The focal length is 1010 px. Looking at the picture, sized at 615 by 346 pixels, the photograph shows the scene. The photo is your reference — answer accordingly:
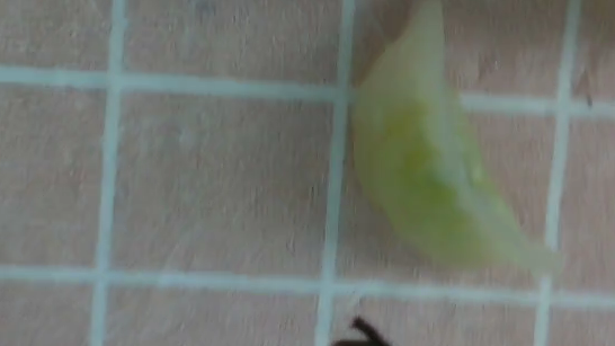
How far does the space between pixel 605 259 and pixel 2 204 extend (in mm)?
134

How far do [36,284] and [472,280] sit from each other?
0.096 metres

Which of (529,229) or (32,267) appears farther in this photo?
(529,229)

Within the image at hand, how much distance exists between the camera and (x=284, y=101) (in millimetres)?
218

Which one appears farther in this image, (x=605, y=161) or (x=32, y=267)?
(x=605, y=161)

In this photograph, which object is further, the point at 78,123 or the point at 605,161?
the point at 605,161

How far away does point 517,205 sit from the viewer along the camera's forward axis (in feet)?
0.763

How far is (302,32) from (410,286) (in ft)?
0.199

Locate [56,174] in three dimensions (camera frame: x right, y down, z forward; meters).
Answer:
(-0.052, 0.000, 0.208)

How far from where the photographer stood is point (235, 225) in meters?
0.218

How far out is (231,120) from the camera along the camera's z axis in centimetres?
21.6

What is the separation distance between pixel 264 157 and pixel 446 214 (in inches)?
1.64

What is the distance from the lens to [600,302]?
0.239 m

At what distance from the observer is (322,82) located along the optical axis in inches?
8.66

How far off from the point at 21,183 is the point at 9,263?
0.67 inches

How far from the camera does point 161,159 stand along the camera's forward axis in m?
0.213

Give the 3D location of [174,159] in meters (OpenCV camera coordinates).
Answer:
(-0.028, -0.003, 0.214)

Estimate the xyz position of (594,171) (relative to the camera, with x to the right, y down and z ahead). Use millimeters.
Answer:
(63, 0, 236)

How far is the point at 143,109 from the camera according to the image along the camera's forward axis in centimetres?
21.1

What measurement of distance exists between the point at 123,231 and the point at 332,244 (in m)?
0.046

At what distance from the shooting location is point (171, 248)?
0.215 meters
